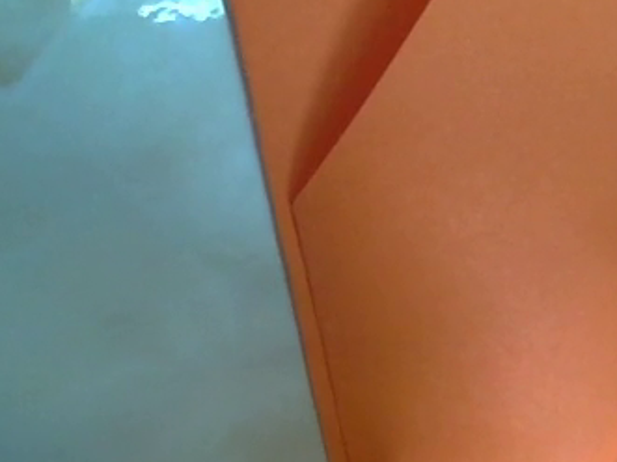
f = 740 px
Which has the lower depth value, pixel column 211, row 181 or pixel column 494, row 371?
pixel column 211, row 181
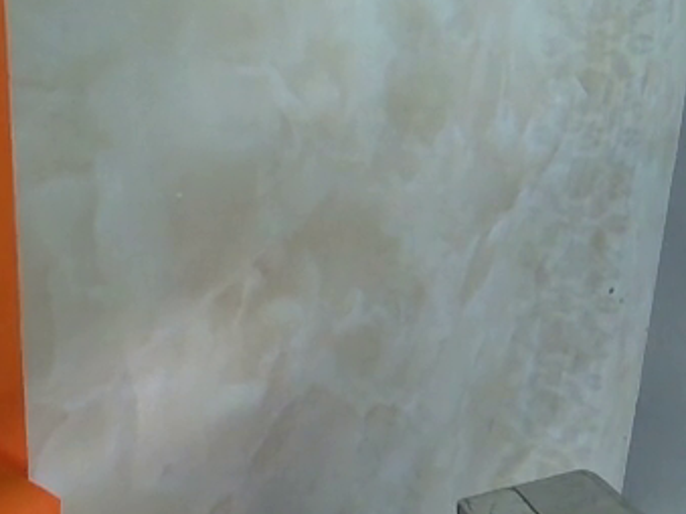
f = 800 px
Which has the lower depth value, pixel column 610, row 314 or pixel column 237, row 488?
pixel column 237, row 488
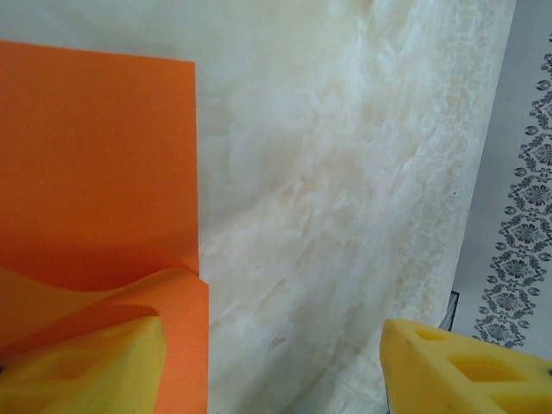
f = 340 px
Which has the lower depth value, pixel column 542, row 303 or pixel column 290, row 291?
pixel column 290, row 291
